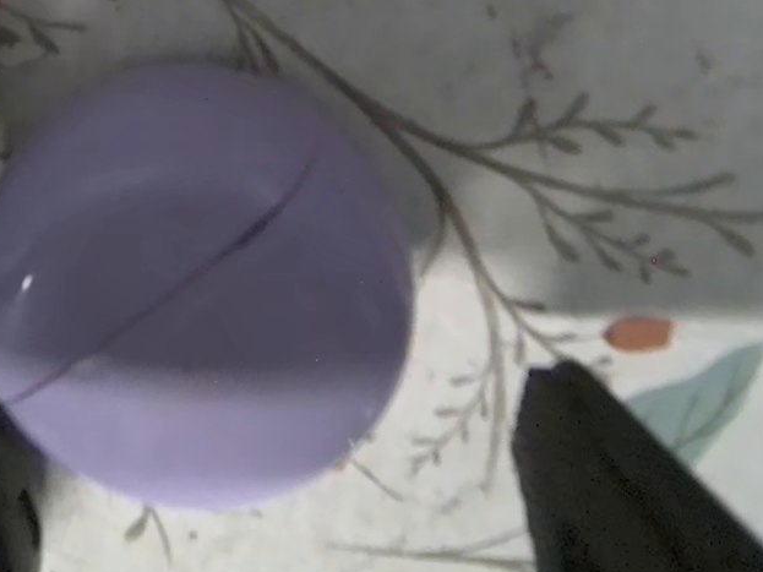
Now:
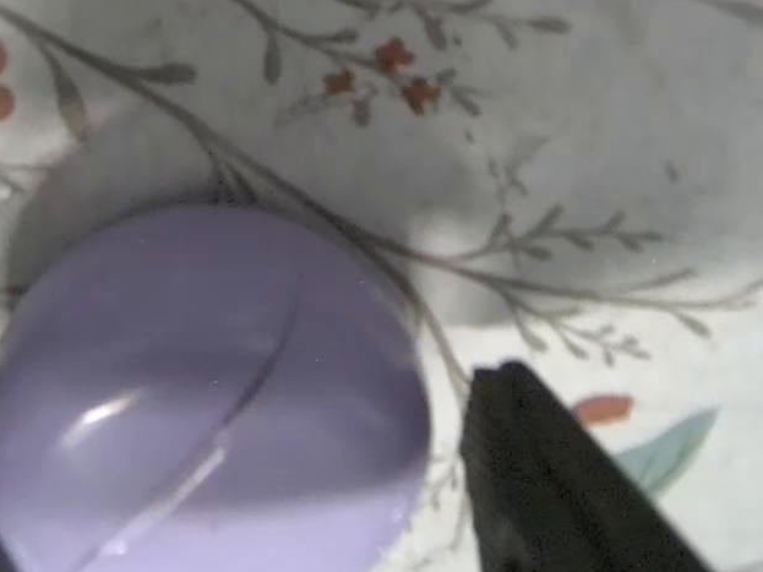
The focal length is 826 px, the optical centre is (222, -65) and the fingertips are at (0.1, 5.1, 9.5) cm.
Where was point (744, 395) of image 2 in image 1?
out of view
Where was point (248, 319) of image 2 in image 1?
[240, 180]
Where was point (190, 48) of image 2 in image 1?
out of view
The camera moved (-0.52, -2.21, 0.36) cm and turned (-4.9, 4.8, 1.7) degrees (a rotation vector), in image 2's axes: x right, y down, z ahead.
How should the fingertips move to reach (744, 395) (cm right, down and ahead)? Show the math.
Same point in image 1: out of view, so can't triangulate
Depth by eye ≈ 11.0 cm
Right of the camera ≈ 7.0 cm
Down from the camera ≈ 5.7 cm
Offset = (right, down, depth) − fingertips = (7.0, 5.7, 11.0) − (0.1, 5.1, 9.5) = (6.9, 0.6, 1.5) cm
Between the fingers? no
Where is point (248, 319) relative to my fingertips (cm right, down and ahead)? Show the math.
Same point in image 1: (240, 180)
Lens distortion: small
With the camera's turn undone = (240, 180) rotated by (4.9, -4.8, -1.7) degrees = (177, 106)
Disparity in y = 106 − 319 = -213 px
Pixels from centre = 106 − (-65) = 171 px
Depth = (focal length × move down − pixels from centre × move ahead) / disparity = (826 × (-2.21) − 171 × 0.36) / (-213) = (-1825.46 − 61.56) / (-213) = -1887.02 / (-213) = 8.9 cm
Right of the camera ≈ 0.3 cm
Down from the camera ≈ 3.8 cm
Offset = (right, down, depth) − fingertips = (0.3, 3.8, 8.9) − (0.1, 5.1, 9.5) = (0.2, -1.3, -0.6) cm
Between the fingers? maybe
